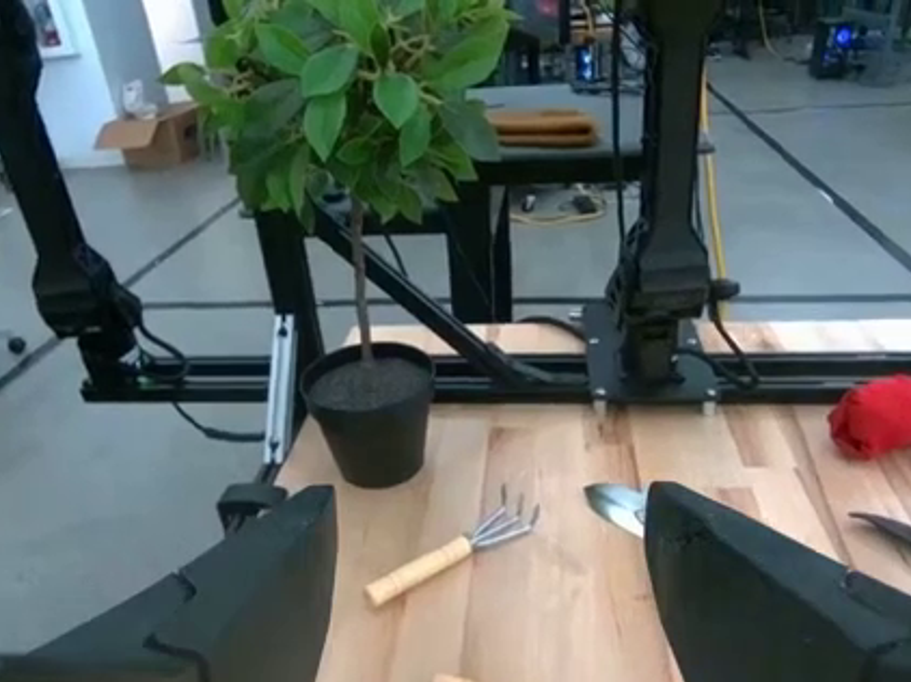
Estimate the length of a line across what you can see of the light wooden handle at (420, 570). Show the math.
Physical size ≈ 9.2 cm
Edge pixels: (368, 599), (470, 543)
Apparent size = sqrt((470 - 368)^2 + (599 - 543)^2) = 116 px
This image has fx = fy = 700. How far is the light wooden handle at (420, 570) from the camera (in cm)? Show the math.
Distance from the camera = focal length * physical size / apparent size = 700 * 9.2 / 116 = 55.5 cm
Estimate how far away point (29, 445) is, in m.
2.294
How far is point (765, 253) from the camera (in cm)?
321.1
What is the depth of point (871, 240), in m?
3.212
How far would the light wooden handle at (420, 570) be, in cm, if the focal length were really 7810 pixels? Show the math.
Distance from the camera = focal length * physical size / apparent size = 7810 * 9.2 / 116 = 619.4 cm
